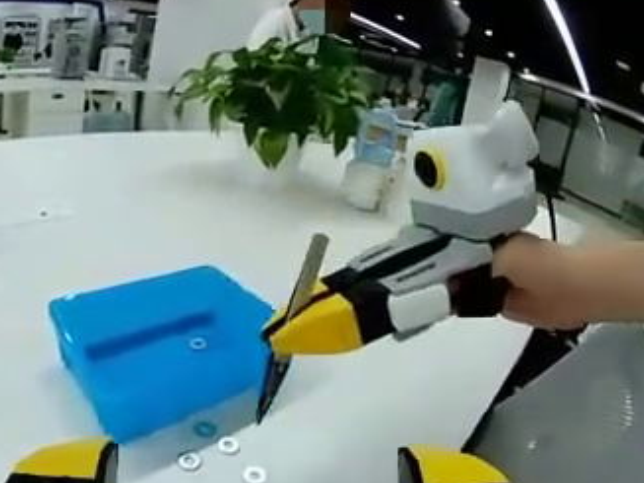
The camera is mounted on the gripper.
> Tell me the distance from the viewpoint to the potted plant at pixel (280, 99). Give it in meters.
About 0.665 meters from the camera.
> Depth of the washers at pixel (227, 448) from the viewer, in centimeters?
The depth is 25.8 centimeters.
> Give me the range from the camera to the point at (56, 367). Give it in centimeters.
The point at (56, 367) sits about 27.1 centimeters away.
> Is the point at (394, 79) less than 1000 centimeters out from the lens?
yes
